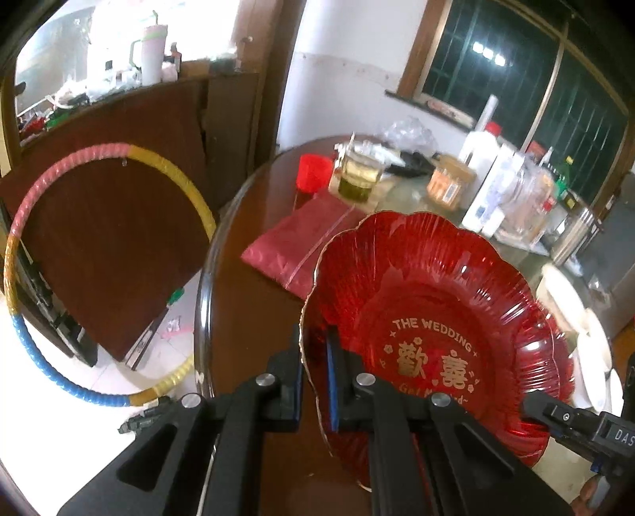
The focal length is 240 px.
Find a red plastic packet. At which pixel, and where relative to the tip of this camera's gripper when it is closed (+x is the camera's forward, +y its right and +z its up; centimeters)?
(302,242), offset (12.1, -1.3, 6.1)

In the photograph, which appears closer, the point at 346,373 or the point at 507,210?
the point at 346,373

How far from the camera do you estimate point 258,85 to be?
104.2cm

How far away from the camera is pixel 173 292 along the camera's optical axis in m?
0.963

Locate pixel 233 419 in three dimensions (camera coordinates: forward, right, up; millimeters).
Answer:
(57, -23, -43)

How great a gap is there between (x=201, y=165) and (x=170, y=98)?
0.376 m

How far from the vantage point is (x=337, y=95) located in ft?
4.365

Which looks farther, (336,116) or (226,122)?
(336,116)

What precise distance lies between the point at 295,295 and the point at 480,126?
1.609 metres

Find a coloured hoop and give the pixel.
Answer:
(21, 221)

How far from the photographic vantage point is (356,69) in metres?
1.167

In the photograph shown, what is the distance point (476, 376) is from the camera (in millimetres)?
141

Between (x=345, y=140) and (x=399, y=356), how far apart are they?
0.558 m

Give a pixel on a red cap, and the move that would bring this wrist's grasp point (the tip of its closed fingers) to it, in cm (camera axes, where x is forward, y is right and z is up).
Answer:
[316,175], offset (20.8, 0.2, 17.0)

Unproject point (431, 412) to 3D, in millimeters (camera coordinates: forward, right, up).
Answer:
(59, 36, -44)

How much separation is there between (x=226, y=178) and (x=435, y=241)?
1.325 meters

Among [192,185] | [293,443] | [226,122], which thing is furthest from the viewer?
[226,122]

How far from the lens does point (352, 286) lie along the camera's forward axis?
0.516 feet

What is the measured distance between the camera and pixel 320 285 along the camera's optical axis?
0.133 m

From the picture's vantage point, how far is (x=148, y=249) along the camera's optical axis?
76.5 centimetres
